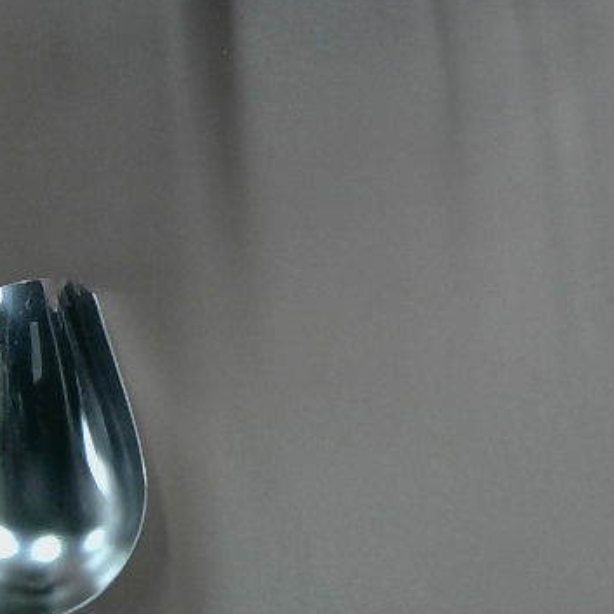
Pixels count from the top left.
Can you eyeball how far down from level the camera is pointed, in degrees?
89
